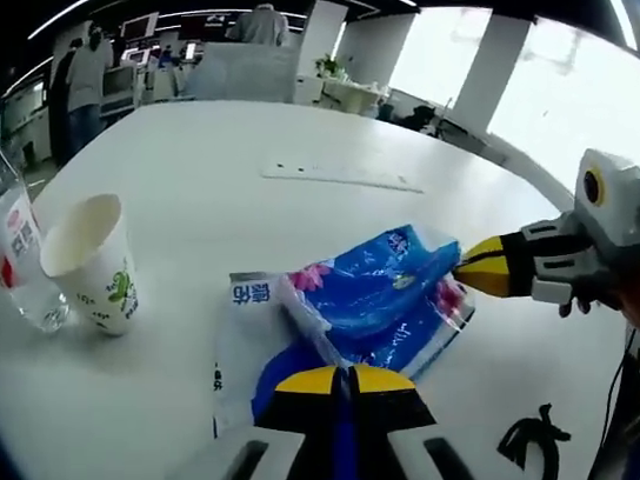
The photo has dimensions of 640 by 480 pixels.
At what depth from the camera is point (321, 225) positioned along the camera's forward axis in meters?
0.282

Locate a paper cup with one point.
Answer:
[92, 260]

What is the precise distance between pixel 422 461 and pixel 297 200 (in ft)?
0.964

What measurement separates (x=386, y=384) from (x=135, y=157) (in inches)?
18.79

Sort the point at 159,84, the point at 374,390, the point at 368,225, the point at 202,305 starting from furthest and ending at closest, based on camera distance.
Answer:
the point at 159,84, the point at 368,225, the point at 202,305, the point at 374,390

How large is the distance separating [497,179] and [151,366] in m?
1.132

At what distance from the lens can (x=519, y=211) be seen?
592 mm

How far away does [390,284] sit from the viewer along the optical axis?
6.93 inches

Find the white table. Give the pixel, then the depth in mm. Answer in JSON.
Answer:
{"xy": [232, 137], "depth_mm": 446}

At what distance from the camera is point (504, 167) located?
1934 mm

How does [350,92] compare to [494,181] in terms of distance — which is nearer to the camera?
[494,181]

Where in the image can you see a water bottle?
(10, 254)

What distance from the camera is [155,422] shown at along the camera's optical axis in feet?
0.320

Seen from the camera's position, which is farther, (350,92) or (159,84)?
(350,92)

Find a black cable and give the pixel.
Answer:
(534,437)

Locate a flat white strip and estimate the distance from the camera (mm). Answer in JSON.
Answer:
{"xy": [340, 172], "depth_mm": 406}

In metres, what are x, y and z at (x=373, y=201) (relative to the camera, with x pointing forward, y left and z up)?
(0.353, -0.077, 0.056)

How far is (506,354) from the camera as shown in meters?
0.188

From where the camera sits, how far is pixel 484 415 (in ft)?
0.445

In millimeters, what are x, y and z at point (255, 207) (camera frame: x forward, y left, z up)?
(281, 74, 38)

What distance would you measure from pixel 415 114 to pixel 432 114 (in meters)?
0.171

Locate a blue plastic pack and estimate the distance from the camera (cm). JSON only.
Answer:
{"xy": [378, 294], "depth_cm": 16.8}

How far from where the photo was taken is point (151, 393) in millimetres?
111
